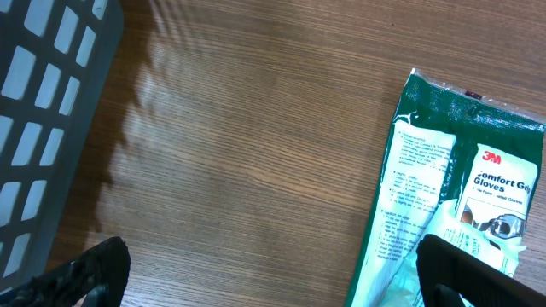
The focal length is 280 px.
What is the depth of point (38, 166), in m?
0.179
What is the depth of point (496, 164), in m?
0.229
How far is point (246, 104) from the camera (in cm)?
24.2
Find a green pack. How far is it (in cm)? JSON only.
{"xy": [463, 148], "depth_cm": 23.0}
